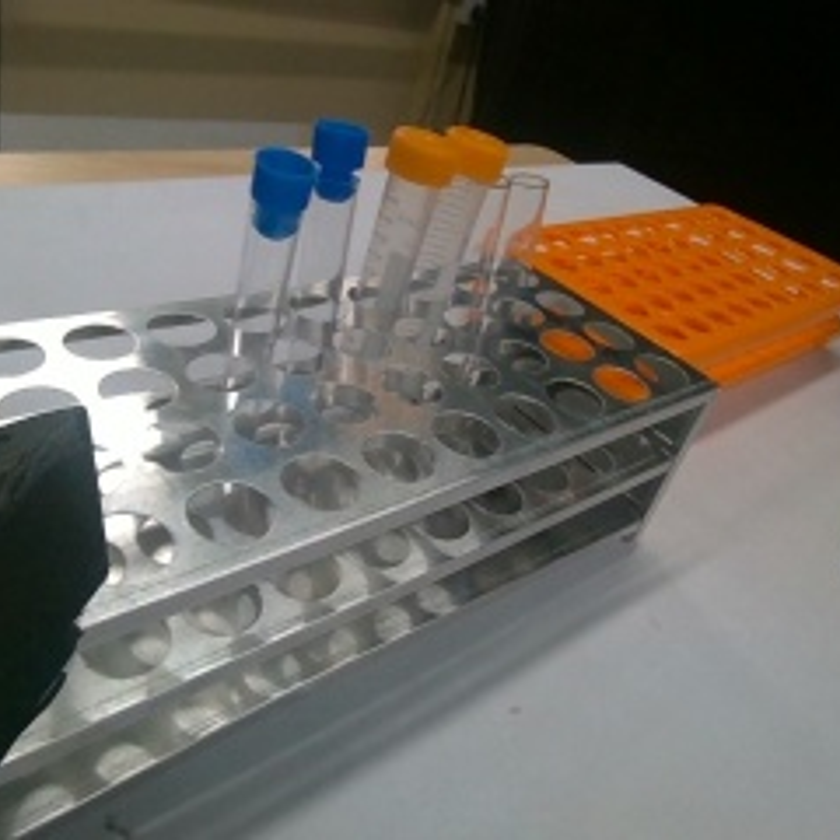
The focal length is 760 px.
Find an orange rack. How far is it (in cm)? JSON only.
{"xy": [708, 281], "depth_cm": 41.4}
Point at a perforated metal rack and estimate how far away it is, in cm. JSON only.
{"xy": [337, 498], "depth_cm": 17.5}
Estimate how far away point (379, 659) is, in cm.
22.8
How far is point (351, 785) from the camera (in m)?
0.20
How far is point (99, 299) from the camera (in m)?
0.35
